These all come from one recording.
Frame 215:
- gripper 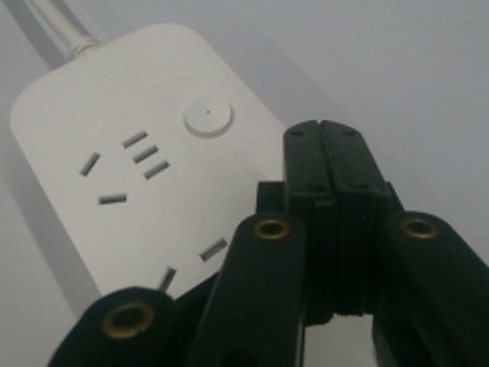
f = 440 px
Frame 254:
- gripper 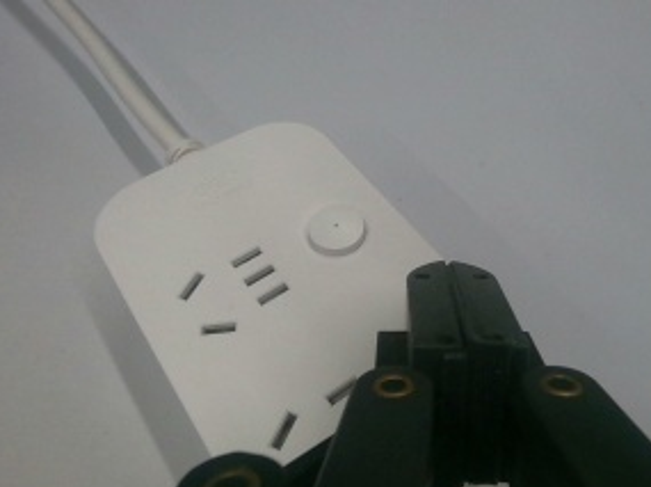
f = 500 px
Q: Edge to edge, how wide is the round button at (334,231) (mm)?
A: 15
